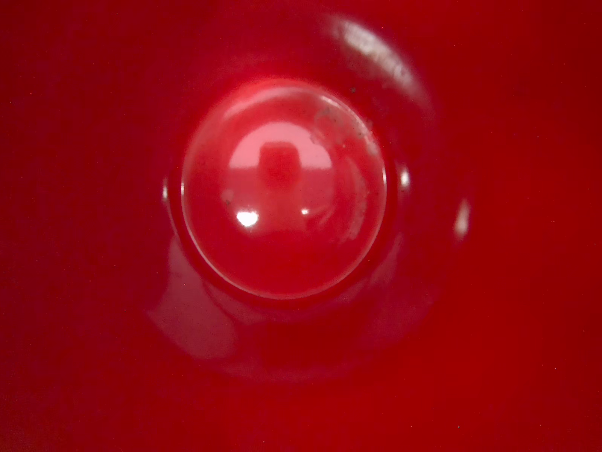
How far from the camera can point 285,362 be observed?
0.09 metres

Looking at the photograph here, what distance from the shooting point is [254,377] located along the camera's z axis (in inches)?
3.41

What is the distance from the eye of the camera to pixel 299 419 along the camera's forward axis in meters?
0.06

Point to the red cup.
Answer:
(283, 187)

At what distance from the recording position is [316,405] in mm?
83
